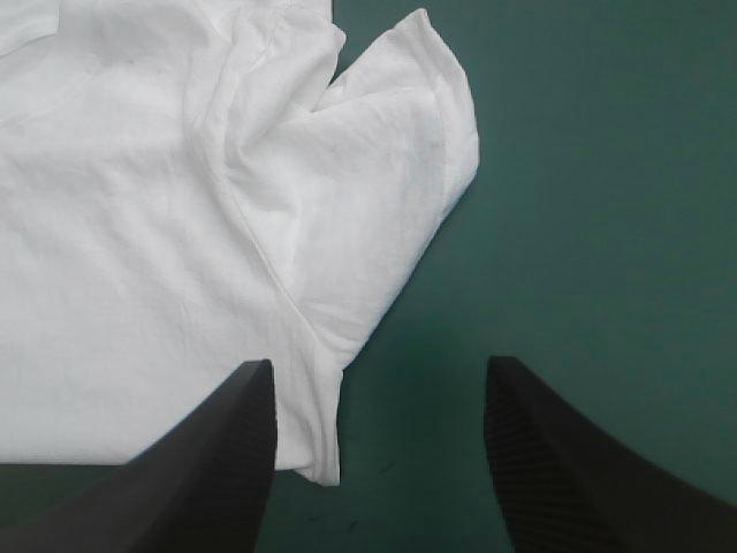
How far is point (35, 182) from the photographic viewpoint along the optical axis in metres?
0.309

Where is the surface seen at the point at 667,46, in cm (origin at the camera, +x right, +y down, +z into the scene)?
(15.9, -10.8, 30.5)

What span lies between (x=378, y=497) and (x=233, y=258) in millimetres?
140

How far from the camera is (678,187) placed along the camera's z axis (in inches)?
11.59

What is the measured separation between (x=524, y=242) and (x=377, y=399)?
0.363 ft

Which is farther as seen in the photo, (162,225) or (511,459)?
(162,225)

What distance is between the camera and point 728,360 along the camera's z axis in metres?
0.281

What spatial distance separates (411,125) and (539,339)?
0.127 metres

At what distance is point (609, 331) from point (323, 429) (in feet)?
0.493

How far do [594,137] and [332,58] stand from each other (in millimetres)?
147

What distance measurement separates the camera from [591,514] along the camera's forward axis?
6.8cm

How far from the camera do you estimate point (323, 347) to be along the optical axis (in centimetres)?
29.1

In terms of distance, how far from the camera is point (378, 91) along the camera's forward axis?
0.306 m

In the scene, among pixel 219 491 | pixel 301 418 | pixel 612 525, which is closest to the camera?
pixel 612 525

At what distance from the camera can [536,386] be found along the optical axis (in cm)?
10.3

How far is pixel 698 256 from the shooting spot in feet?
0.948

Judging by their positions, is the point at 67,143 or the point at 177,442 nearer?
the point at 177,442

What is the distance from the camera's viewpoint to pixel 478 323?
291 mm

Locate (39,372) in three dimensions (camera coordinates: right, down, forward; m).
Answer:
(-0.167, 0.062, 0.292)

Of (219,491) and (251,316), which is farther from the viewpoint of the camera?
(251,316)

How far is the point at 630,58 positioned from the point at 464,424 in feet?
0.692

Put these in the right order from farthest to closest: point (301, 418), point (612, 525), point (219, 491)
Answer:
point (301, 418), point (219, 491), point (612, 525)

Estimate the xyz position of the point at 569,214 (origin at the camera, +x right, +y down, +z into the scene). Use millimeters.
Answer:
(105, -18, 296)
